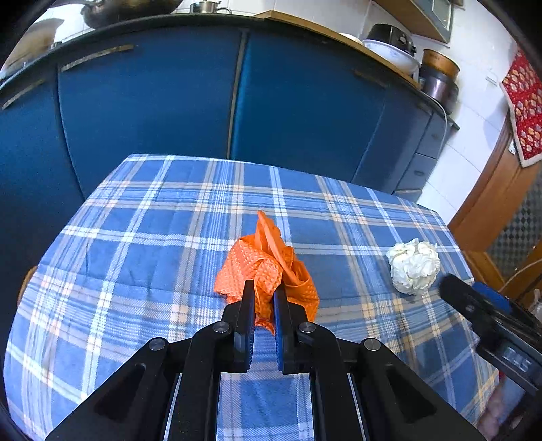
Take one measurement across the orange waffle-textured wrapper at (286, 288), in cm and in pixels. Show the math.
Real size: about 6.7 cm
Endpoints: (232, 247), (316, 311)
Apparent size = sqrt((316 - 232)^2 + (311 - 247)^2) = 106 px
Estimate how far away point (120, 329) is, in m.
0.111
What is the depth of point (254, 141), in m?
0.460
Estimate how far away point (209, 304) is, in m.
0.141
